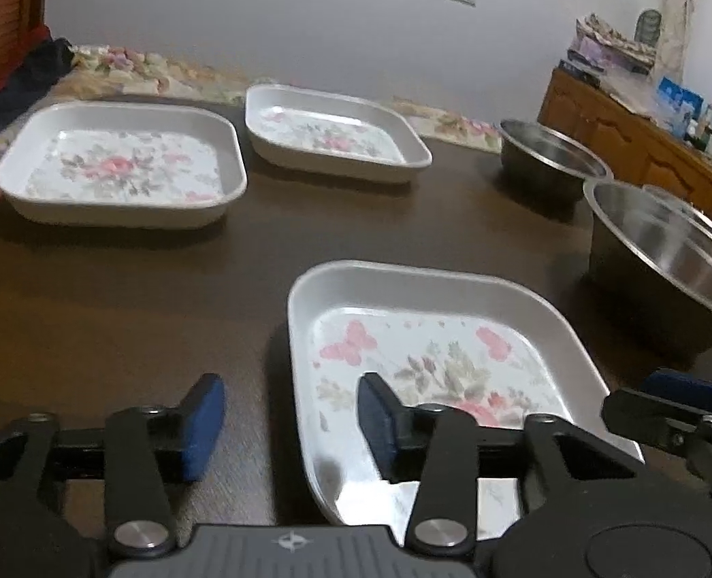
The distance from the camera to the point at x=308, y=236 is 11.3 in.
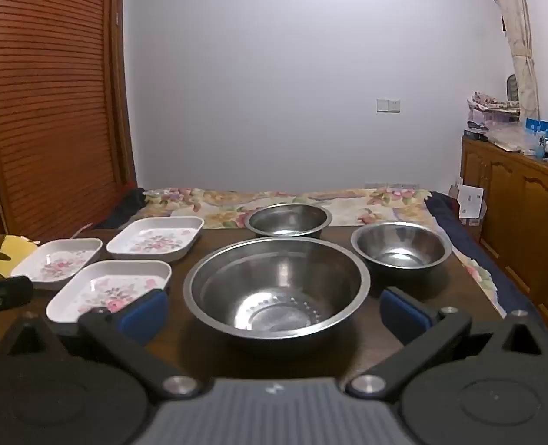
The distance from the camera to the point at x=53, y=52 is 32.5 in.
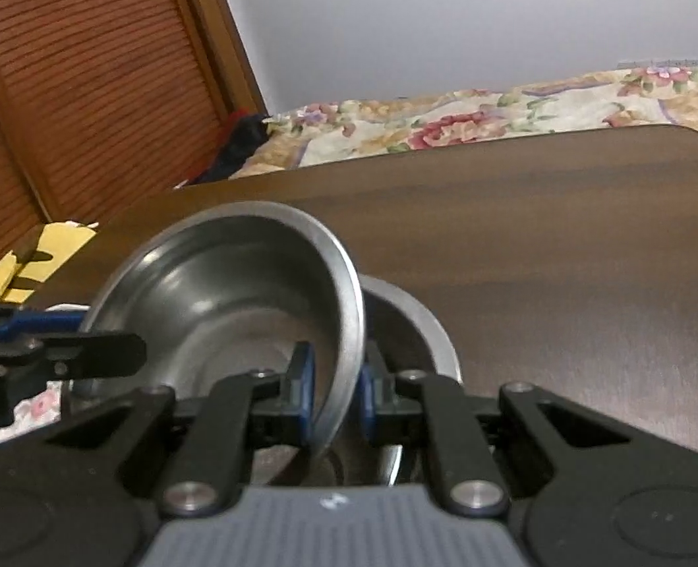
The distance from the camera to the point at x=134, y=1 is 41.2 in.
